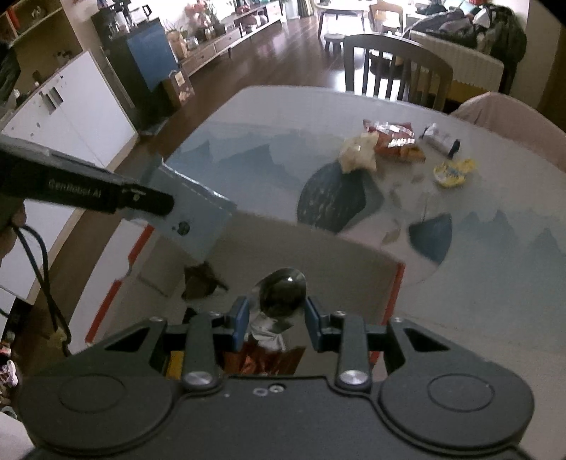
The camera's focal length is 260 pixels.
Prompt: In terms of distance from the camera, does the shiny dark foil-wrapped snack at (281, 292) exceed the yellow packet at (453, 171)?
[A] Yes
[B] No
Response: [B] No

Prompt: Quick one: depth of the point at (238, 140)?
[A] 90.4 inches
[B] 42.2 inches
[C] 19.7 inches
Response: [C] 19.7 inches

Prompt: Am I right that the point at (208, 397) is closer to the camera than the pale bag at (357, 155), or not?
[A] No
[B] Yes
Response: [B] Yes

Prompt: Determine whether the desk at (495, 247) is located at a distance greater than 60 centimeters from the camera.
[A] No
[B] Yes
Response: [A] No

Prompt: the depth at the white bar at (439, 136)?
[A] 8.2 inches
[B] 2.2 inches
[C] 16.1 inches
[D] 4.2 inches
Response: [C] 16.1 inches

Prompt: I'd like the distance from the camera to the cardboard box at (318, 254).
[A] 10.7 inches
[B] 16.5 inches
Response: [A] 10.7 inches

